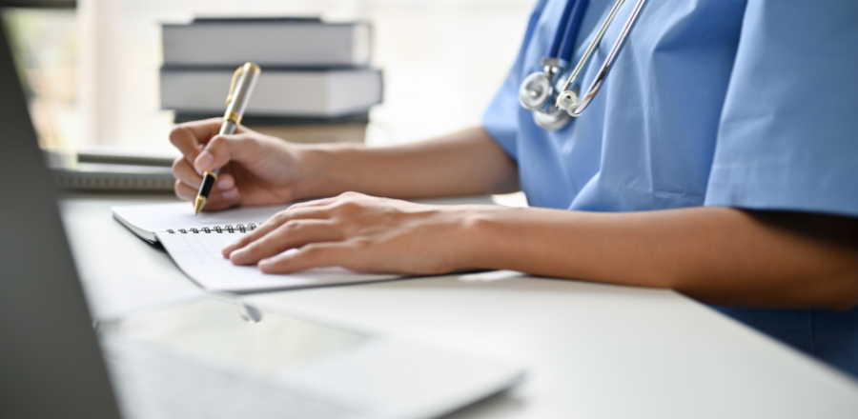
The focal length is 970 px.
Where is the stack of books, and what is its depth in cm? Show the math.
Pixel: (288, 79)
Edges: (164, 60), (381, 89)
Span in pixels = √((381 − 164)² + (89 − 60)²) = 219 px
Physical span ≈ 26.5 cm
Distance from the camera = focal length × physical span ÷ span in pixels = 970 × 26.5 ÷ 219 = 117.4 cm
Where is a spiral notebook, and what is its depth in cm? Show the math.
Pixel: (217, 234)
Edges: (112, 209), (398, 277)
Span in pixels = √((398 − 112)² + (277 − 209)²) = 294 px
Physical span ≈ 21.7 cm
Distance from the camera = focal length × physical span ÷ span in pixels = 970 × 21.7 ÷ 294 = 71.6 cm
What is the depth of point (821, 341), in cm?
73.4
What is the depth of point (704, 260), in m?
0.64
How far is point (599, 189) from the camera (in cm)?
77.4
